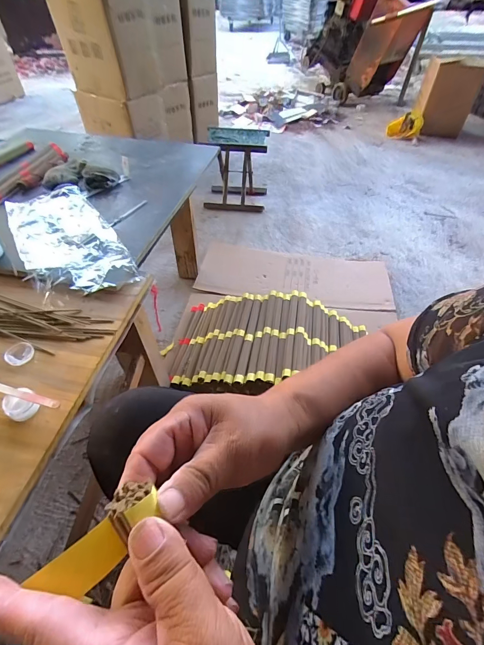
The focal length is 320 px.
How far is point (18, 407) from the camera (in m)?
0.401
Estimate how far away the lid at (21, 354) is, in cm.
47.9
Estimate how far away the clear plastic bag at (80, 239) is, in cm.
65.3
